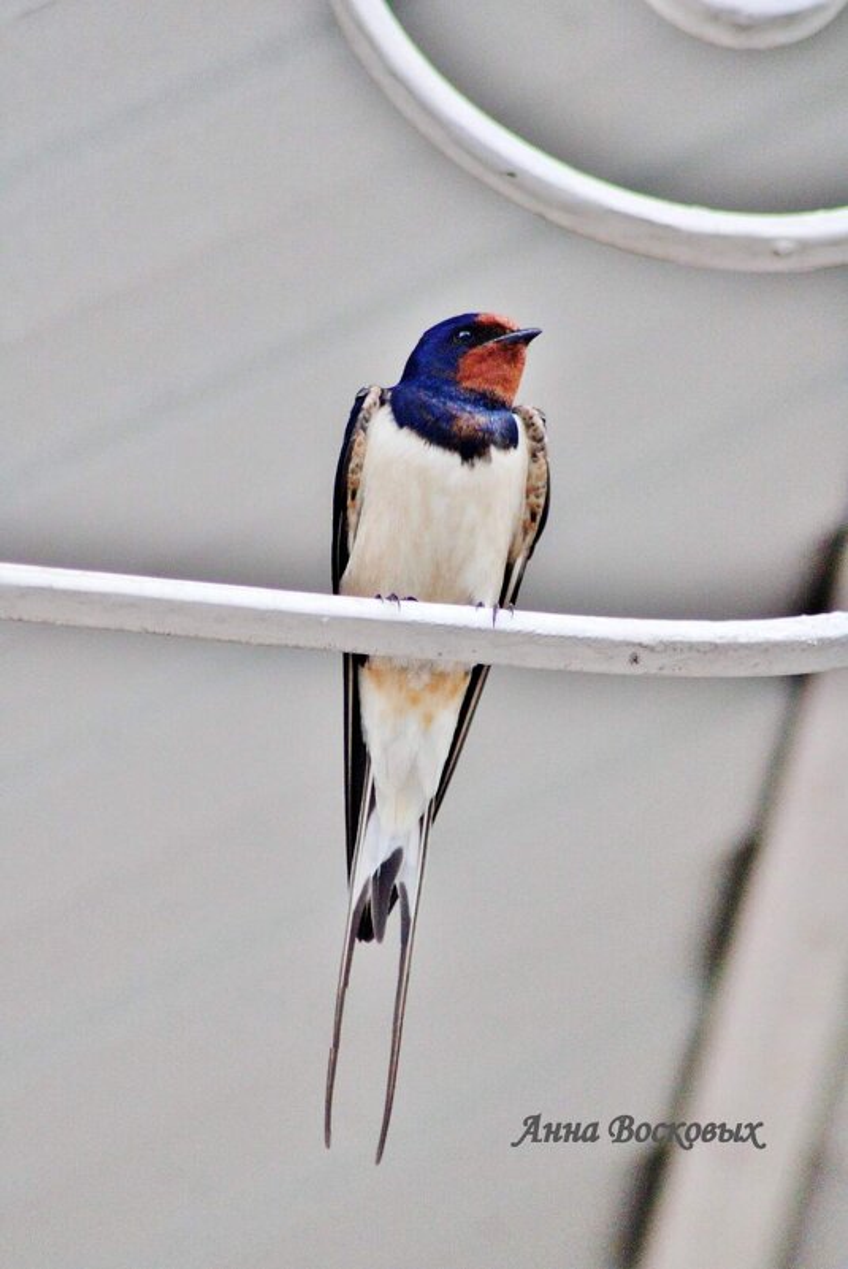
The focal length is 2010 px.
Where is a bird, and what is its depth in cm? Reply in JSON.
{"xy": [427, 547], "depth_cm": 43.4}
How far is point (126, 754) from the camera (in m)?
0.445
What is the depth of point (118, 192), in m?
0.410
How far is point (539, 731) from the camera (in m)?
0.454
